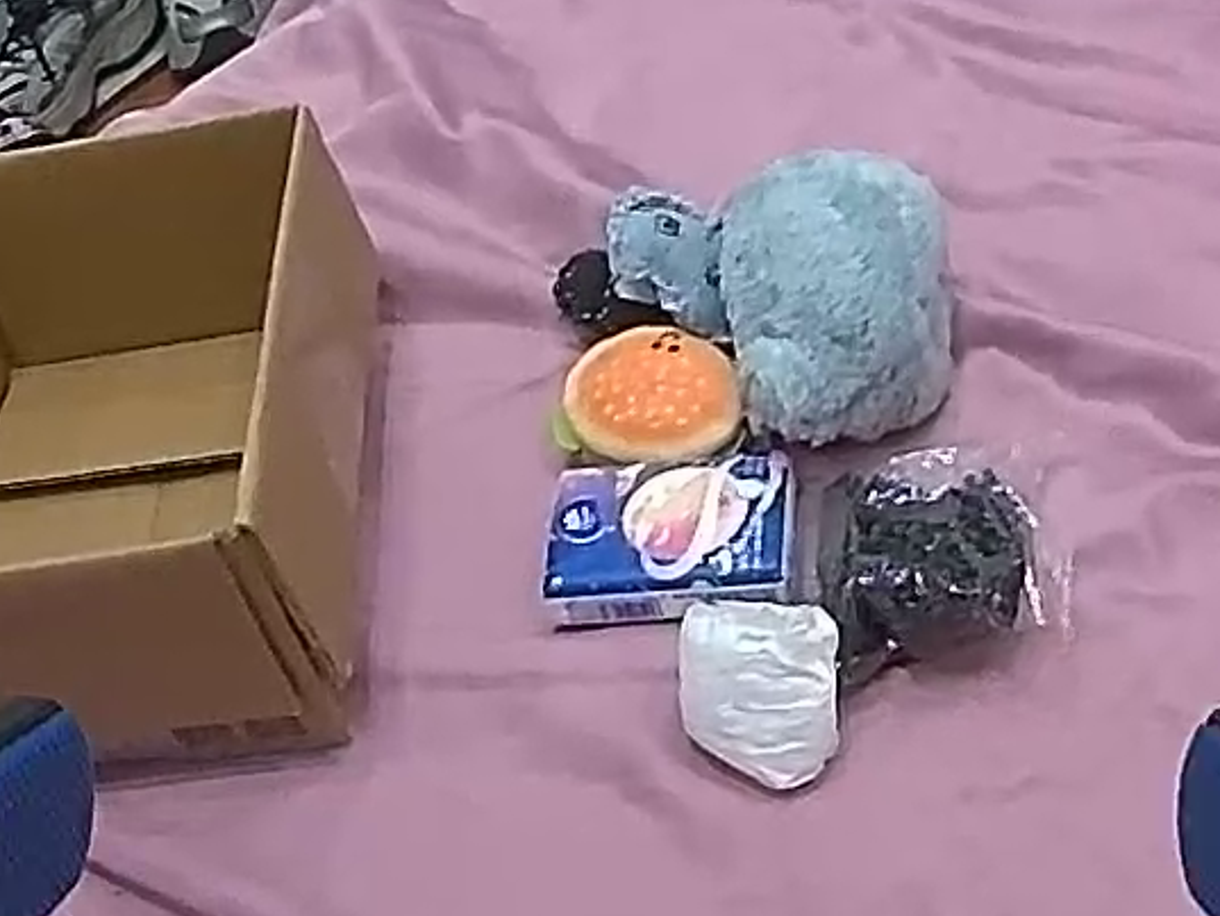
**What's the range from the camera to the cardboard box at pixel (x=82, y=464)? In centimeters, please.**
Roughly 57.0 cm from the viewpoint.

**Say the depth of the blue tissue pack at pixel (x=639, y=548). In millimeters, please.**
Roughly 487 mm.

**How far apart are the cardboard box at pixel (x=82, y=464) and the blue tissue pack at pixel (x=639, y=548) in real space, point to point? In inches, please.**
Around 8.4 in.

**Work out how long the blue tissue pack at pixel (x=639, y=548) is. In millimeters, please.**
I'd say 72 mm.

